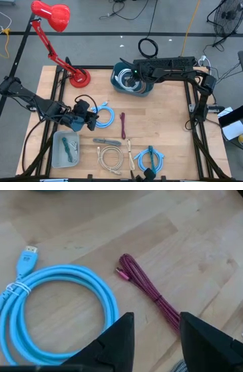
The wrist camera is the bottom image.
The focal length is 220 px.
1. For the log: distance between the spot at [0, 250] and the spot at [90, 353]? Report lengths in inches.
Around 10.6 in.
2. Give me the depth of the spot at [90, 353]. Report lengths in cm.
Its depth is about 6.6 cm.
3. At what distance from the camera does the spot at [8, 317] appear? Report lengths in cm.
The spot at [8, 317] sits about 25.2 cm away.
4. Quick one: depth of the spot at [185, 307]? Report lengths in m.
The camera is 0.356 m from the spot at [185, 307].
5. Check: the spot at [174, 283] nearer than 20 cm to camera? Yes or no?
no
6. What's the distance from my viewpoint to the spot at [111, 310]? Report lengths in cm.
I'd estimate 29.1 cm.
